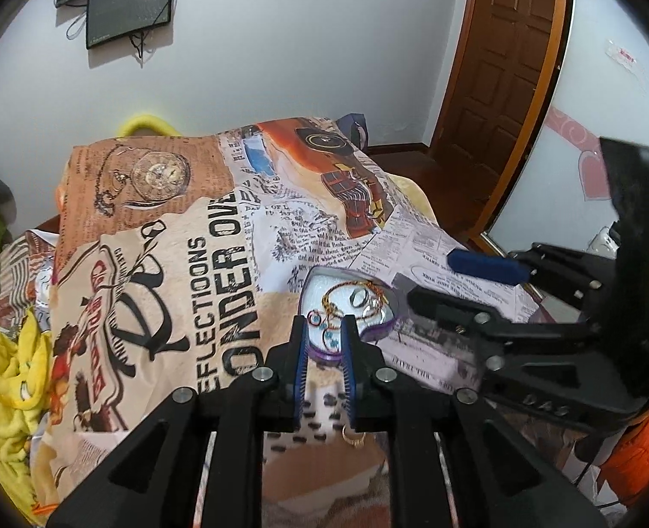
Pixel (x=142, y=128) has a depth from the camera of 0.894 m.
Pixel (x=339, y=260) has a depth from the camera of 0.330 m.
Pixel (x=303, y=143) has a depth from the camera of 0.616 m.
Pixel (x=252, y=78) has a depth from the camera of 1.045 m.
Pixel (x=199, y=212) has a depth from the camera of 0.320 m.
